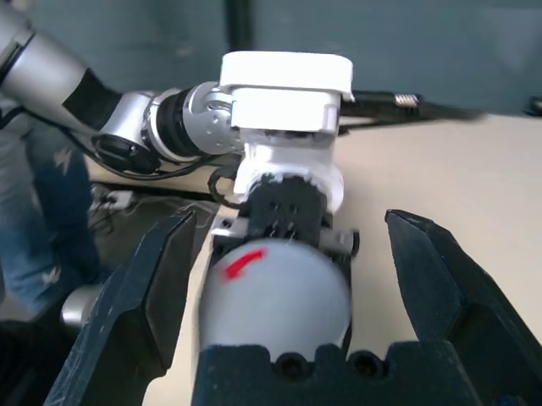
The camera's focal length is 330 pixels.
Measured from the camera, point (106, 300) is 3in away.
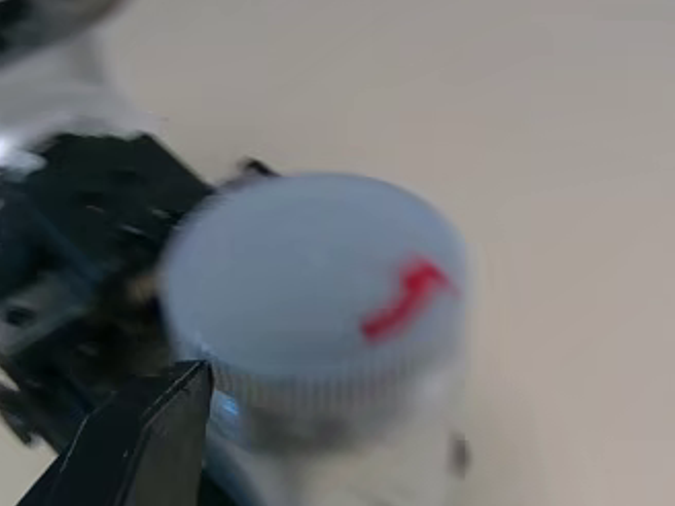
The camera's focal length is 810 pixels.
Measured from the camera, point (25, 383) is 6in away.
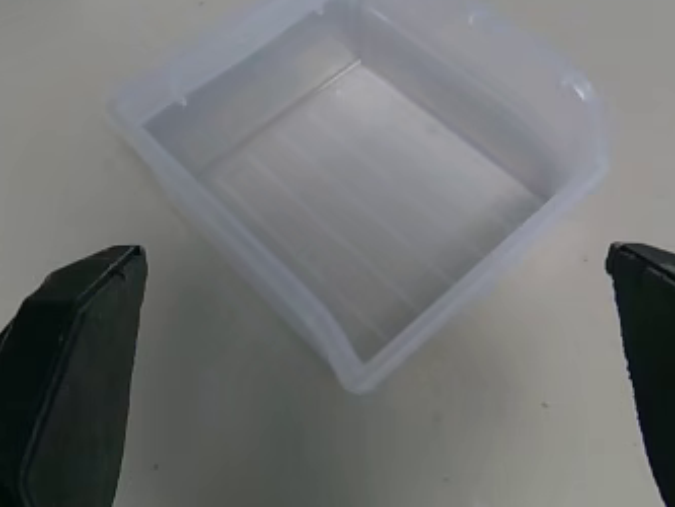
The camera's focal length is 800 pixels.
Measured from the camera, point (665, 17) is 11in away.
